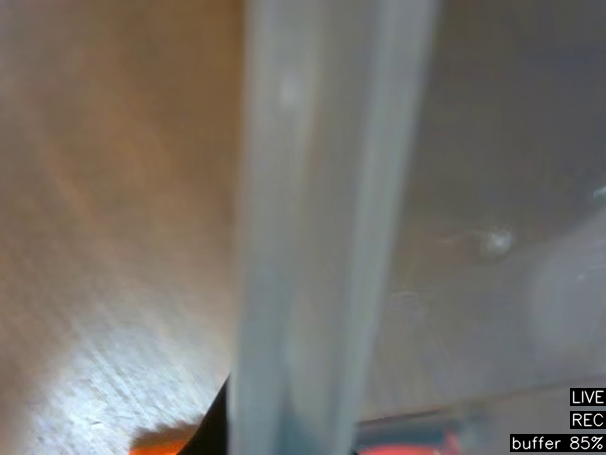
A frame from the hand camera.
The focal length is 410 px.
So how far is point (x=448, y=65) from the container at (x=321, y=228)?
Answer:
About 0.098 m.
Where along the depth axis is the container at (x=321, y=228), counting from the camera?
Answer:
About 0.219 m.
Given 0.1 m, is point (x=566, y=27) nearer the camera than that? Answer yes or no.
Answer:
No.
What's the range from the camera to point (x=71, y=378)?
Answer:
About 0.219 m.
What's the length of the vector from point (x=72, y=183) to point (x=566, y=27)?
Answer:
About 0.238 m.
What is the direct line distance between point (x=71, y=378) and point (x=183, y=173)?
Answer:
About 0.136 m.
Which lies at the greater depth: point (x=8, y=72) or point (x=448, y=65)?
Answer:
Point (x=448, y=65).
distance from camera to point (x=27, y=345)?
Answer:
About 0.208 m.
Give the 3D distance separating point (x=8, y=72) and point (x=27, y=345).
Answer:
About 0.139 m.
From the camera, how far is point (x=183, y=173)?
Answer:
About 0.189 m.
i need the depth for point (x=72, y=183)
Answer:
About 0.182 m.
